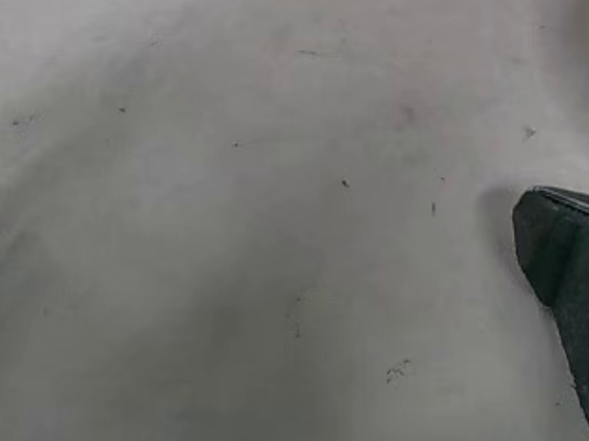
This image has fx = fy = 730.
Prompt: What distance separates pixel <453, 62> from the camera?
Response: 135 mm

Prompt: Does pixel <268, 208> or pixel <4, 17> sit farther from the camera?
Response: pixel <4, 17>

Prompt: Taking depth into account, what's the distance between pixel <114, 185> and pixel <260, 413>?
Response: 43 mm

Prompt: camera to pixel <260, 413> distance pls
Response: 98 mm

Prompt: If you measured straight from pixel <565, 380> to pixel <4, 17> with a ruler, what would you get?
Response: 116 mm

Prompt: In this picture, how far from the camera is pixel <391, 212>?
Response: 116 mm

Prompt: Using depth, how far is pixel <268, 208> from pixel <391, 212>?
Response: 19 mm

